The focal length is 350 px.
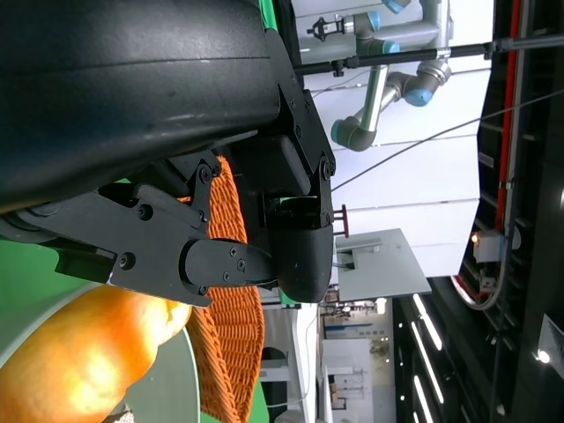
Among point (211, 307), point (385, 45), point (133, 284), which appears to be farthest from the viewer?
point (385, 45)

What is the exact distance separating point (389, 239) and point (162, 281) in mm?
1717

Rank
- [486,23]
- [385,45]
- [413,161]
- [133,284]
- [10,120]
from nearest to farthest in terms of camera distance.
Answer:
1. [10,120]
2. [133,284]
3. [385,45]
4. [486,23]
5. [413,161]

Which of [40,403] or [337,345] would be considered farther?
[337,345]

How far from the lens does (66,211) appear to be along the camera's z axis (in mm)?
76

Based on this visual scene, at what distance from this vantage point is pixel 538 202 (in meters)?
4.116

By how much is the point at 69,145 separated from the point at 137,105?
0.015m

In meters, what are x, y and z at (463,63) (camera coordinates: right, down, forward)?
(0.940, -0.792, 1.819)

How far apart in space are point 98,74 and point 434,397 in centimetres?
680.9

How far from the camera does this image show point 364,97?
6.401ft

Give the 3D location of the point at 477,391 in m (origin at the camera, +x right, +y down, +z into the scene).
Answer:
(3.029, 2.869, 5.442)

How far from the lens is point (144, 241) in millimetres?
100

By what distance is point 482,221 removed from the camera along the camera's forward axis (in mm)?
5087

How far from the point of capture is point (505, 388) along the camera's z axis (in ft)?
15.558

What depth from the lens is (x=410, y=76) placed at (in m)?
1.654

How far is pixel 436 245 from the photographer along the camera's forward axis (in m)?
2.422

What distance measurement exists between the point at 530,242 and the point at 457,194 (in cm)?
295.4

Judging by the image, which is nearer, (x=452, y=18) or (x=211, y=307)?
(x=211, y=307)

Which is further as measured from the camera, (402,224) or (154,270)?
(402,224)

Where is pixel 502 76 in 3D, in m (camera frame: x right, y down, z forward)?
(2.551, -1.615, 4.040)

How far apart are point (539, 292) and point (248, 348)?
15.259ft

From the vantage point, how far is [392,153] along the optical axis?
2108mm

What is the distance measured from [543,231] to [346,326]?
298.8cm
